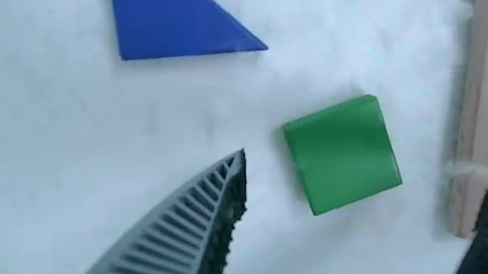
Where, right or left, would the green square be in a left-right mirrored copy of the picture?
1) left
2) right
1
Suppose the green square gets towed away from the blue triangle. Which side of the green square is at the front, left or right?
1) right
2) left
1
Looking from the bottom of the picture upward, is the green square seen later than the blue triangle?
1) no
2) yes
1
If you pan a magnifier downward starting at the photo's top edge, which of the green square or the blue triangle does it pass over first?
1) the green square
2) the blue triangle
2
